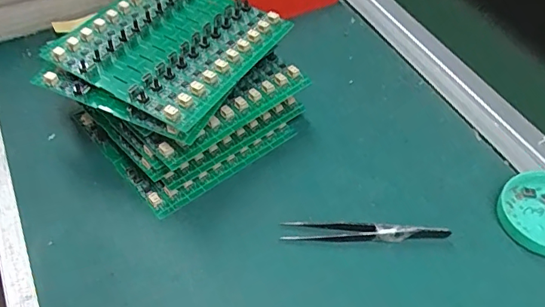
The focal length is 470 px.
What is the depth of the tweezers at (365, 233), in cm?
33.3
